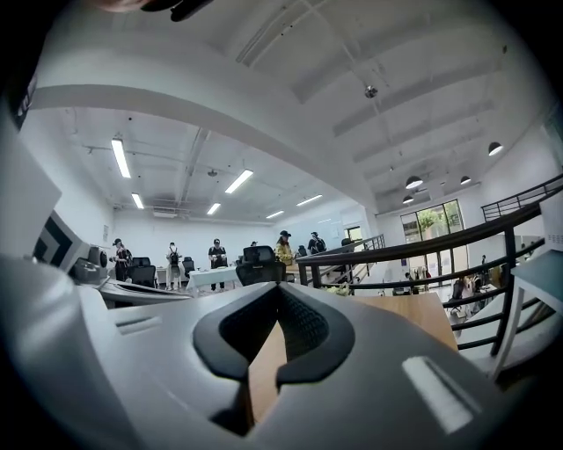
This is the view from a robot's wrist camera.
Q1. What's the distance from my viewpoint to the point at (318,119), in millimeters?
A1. 2689mm, roughly.

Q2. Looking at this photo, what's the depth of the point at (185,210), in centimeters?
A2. Roughly 535.7cm.

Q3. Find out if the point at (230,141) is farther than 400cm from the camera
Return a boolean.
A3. False

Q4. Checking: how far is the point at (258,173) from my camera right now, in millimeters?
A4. It's 4462mm away.

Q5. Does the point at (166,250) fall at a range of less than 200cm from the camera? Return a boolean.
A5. False

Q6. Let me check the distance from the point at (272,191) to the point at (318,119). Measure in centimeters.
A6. It's about 362.8cm.

